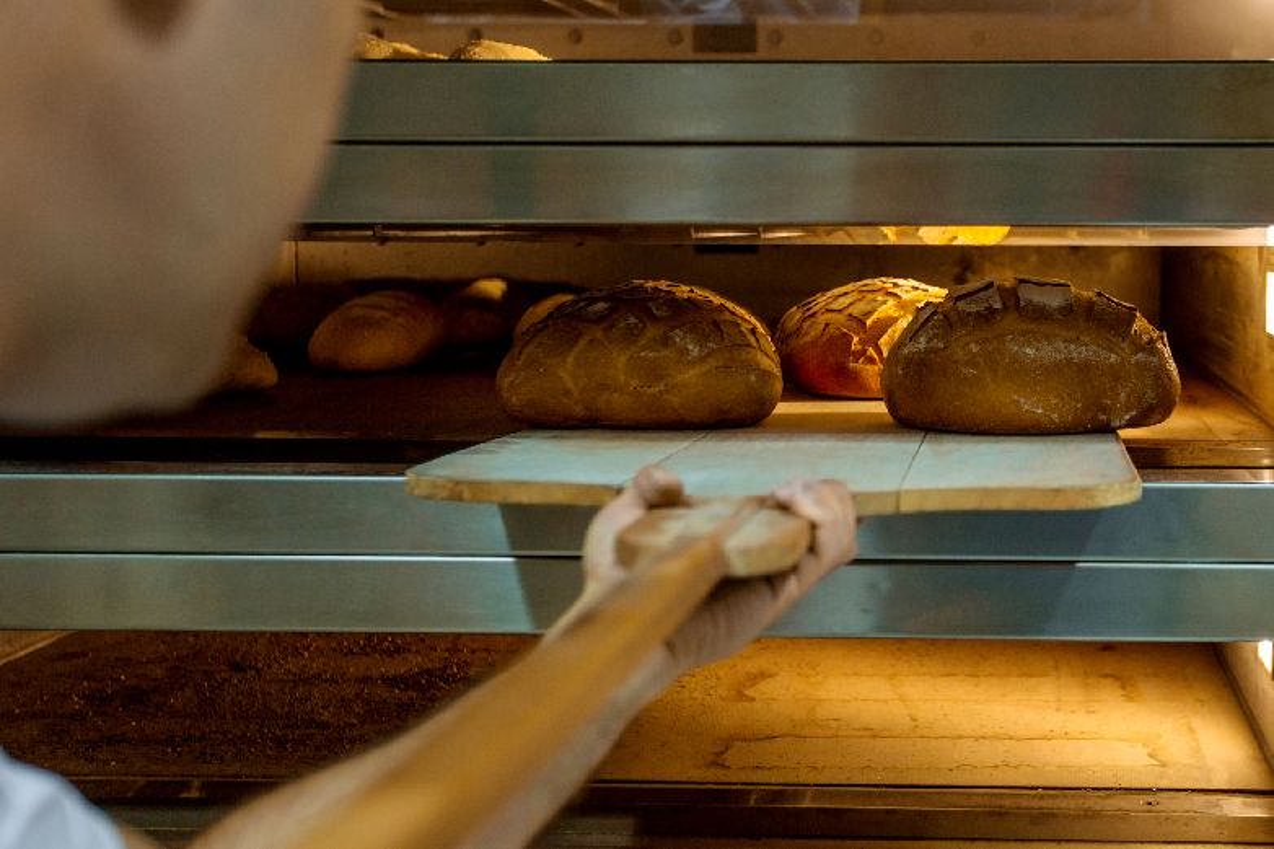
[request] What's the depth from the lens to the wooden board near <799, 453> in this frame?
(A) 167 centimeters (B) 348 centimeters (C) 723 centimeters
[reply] (A) 167 centimeters
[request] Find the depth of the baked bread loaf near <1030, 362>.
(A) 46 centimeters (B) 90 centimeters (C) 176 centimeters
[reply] (C) 176 centimeters
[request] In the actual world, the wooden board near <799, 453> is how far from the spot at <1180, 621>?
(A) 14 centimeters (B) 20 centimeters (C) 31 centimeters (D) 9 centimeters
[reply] (C) 31 centimeters
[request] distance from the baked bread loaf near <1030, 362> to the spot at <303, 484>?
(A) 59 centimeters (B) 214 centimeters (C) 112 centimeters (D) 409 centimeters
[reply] (A) 59 centimeters
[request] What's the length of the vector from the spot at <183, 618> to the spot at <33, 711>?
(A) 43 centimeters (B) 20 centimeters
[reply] (A) 43 centimeters
